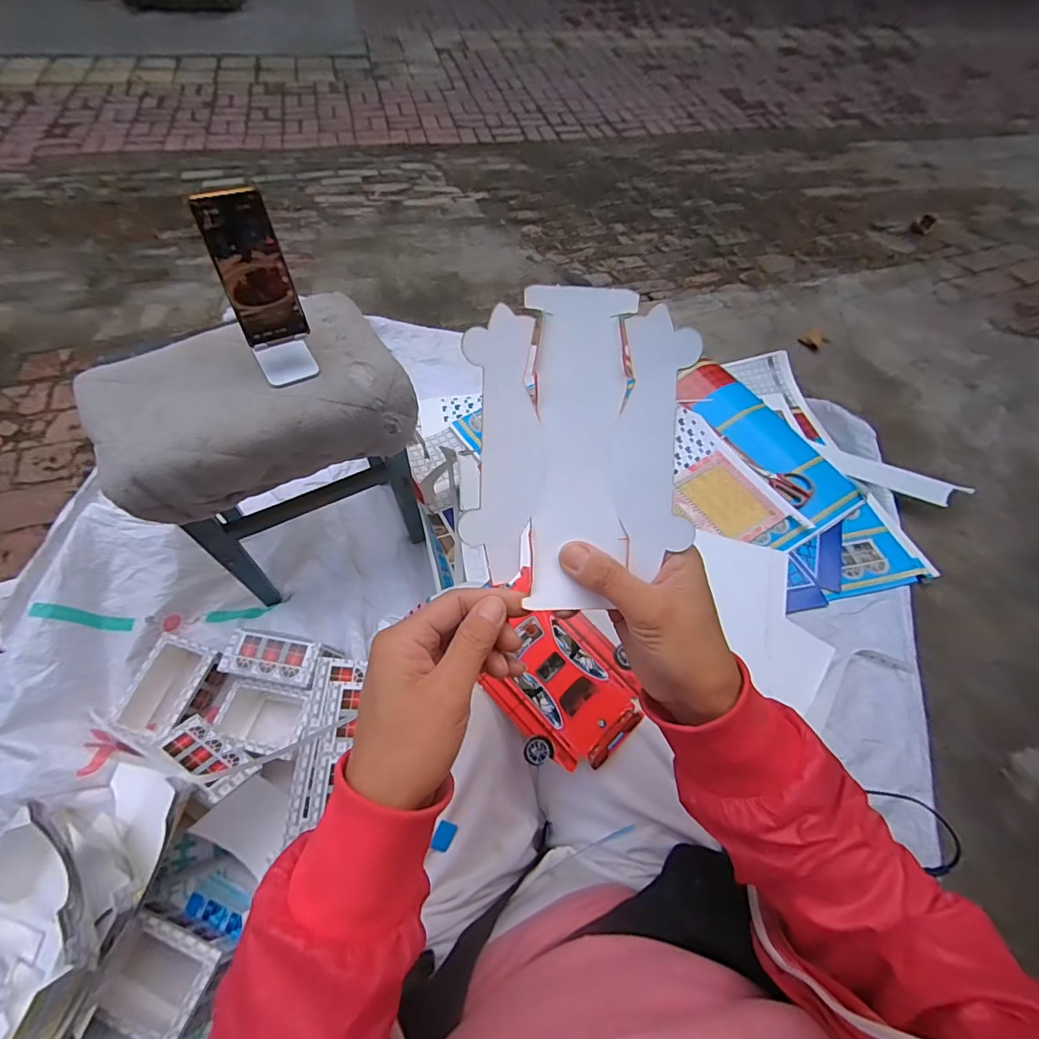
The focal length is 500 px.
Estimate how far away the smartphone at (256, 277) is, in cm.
57.8
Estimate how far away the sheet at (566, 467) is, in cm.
28.1
